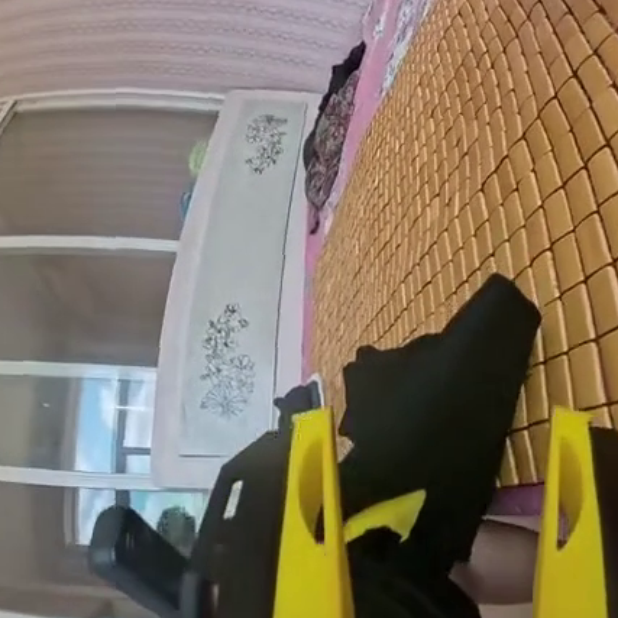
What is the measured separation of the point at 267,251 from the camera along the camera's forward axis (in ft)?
5.29

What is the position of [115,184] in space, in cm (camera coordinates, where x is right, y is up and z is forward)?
(-95.7, 62.0, 192.2)

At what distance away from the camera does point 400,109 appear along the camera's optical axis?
68.8 centimetres

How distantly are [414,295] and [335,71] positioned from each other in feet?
4.49

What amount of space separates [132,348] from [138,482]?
19.72 inches

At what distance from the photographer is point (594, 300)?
7.37 inches

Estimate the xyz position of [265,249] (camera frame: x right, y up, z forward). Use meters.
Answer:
(-0.171, 0.229, 1.614)

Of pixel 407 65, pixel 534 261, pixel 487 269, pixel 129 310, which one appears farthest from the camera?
pixel 129 310

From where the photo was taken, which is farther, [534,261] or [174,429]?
[174,429]

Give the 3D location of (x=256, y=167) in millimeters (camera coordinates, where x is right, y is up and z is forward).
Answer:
(-245, 611, 1781)

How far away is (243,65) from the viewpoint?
192.0 centimetres

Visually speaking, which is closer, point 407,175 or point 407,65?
point 407,175

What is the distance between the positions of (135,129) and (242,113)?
0.61 m

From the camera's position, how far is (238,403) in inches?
53.67

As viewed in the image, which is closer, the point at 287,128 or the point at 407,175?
the point at 407,175

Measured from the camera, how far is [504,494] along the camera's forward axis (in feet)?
0.81

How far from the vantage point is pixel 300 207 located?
5.566 feet

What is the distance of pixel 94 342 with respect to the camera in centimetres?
157.3

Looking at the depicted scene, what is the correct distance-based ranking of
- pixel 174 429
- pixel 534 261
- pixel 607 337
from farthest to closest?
pixel 174 429 > pixel 534 261 > pixel 607 337

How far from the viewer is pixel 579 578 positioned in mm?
47

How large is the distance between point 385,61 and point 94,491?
5.211 ft

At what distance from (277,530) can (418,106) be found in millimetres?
647

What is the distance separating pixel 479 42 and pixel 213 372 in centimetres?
123.8
